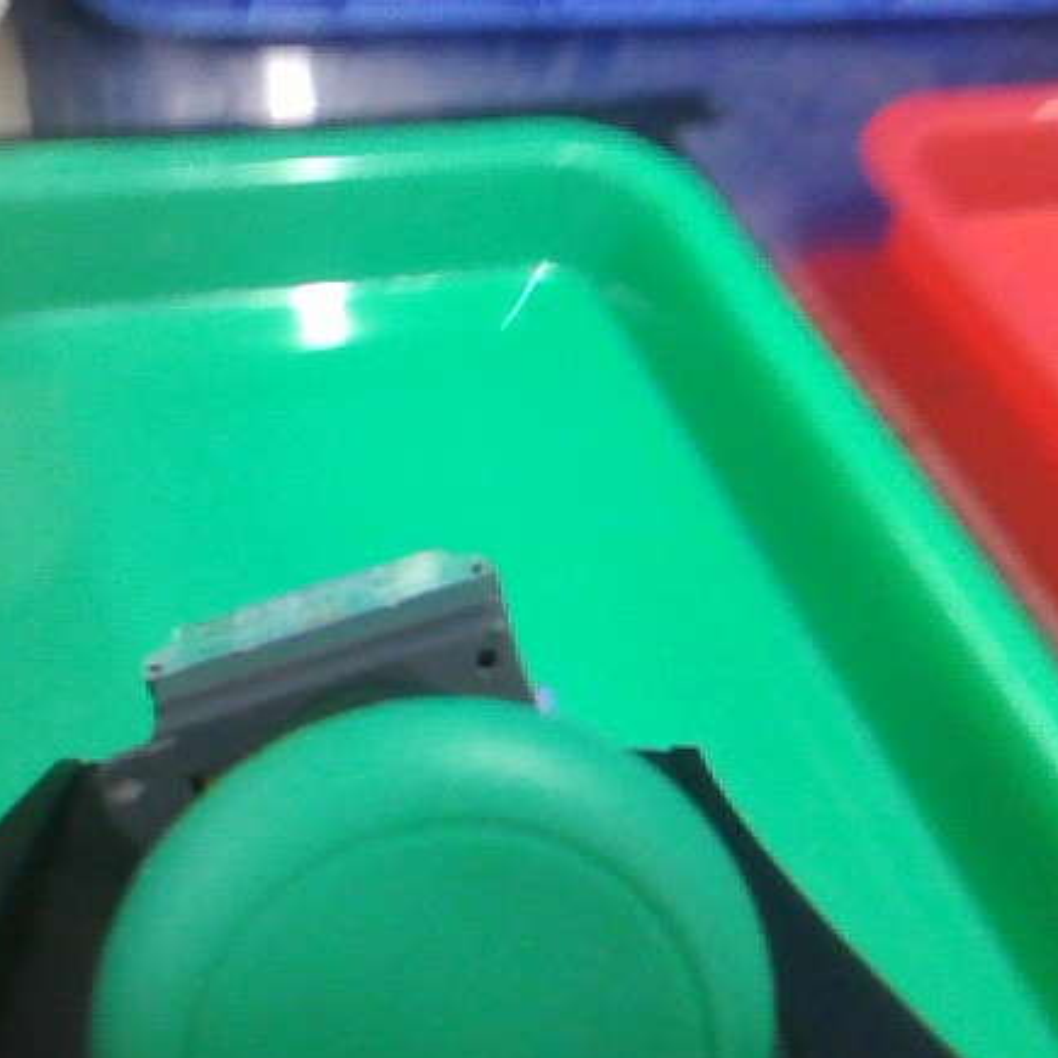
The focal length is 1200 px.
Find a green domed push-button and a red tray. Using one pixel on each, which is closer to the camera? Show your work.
Green domed push-button: pixel (443, 937), depth ≈ 6.9 cm
Red tray: pixel (1013, 327), depth ≈ 28.5 cm
Comparison: 6.9 < 28.5
Answer: green domed push-button
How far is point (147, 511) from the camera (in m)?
0.25
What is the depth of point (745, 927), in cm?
7.2
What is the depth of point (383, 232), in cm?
29.0
